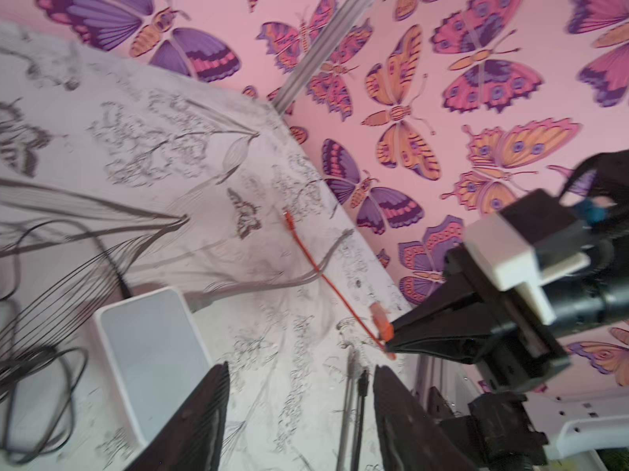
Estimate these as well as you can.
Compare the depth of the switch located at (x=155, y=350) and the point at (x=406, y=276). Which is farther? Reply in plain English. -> I'd go with the point at (x=406, y=276).
